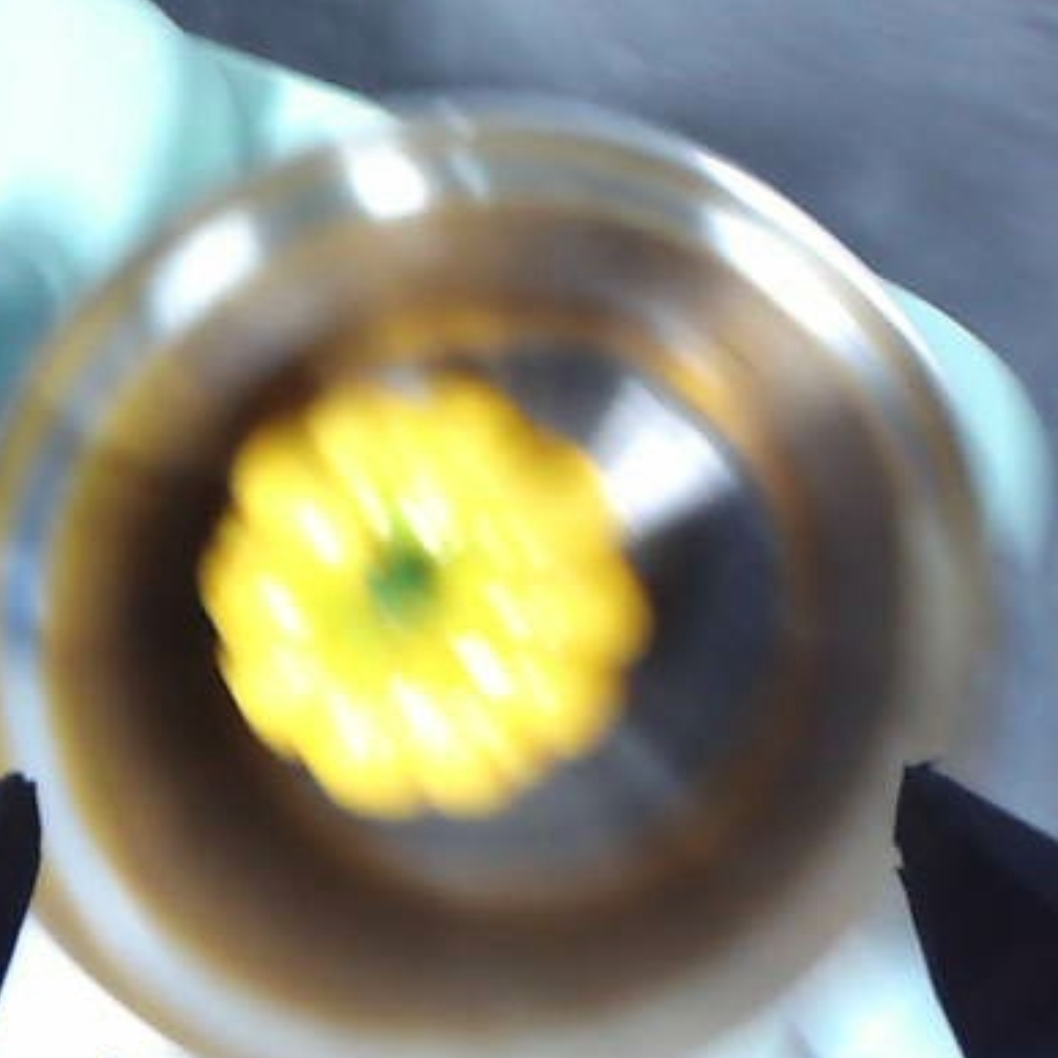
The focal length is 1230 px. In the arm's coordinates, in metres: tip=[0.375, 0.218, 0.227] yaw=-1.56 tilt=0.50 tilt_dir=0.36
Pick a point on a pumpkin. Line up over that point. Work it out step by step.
Pumpkin: pixel (422, 591)
Where the gripper would land: (561, 744)
Gap right in the picture ≈ -0.025 m
Gap up in the picture ≈ 0.025 m
Picture right, in the arm's axes = (cos(yaw), sin(yaw)) = (cos(-1.56), sin(-1.56)) = (0.011, -1.000)
Picture up, in the arm's axes = (-sin(yaw), cos(yaw)) = (1.000, 0.011)
Move = gap right × picture right + gap up × picture up = -0.025 × (0.011, -1.000) + 0.025 × (1.000, 0.011) = (0.025, 0.025) m
Target = tip + move = (0.375, 0.218) + (0.025, 0.025) = (0.400, 0.243) m
Length of the move = √(0.025² + 0.025²) = 0.035 m
Already lined up (within 0.02 m)? 0.035 ≥ 0.02, so no
